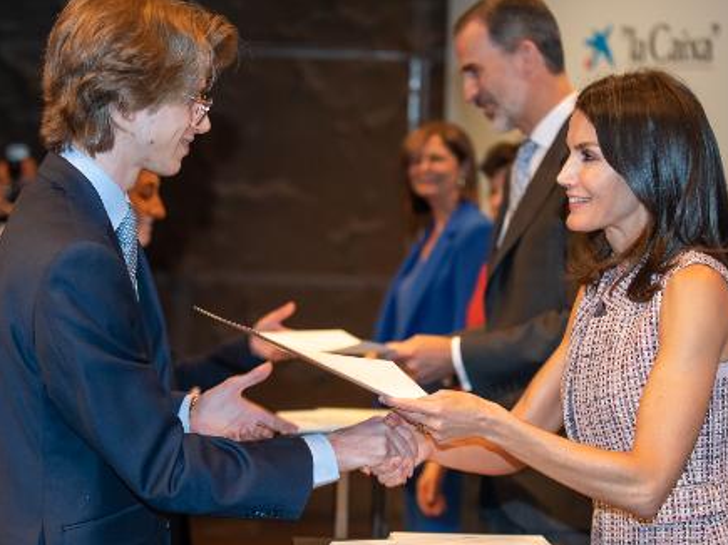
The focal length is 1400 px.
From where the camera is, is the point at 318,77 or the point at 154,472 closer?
the point at 154,472

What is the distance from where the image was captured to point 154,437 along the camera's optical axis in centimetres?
212

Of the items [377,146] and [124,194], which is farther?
[377,146]

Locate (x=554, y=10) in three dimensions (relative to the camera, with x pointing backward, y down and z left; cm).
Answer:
(-548, -102, -74)

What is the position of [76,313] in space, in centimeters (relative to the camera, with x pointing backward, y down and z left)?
(-206, 6, 42)

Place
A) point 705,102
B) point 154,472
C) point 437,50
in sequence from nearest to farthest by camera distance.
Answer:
point 154,472
point 705,102
point 437,50

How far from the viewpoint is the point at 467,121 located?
6.19 meters

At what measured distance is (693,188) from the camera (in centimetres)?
245

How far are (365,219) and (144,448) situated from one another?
4891 mm

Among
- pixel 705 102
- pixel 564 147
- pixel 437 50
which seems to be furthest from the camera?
pixel 437 50

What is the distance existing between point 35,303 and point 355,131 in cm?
493

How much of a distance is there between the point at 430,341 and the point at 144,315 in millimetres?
1206

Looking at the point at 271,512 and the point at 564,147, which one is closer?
the point at 271,512

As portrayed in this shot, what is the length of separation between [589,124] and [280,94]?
4.48m

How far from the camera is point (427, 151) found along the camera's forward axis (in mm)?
5567

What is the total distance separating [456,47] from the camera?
13.2 ft

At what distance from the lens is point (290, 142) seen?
22.8 feet

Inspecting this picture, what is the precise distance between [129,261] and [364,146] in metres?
4.64

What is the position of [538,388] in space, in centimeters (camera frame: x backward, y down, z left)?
(-280, 23, -35)

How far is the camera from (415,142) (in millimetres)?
5641

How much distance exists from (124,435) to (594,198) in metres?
0.97

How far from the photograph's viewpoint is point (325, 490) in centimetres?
701

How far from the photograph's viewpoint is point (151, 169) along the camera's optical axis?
7.85 ft
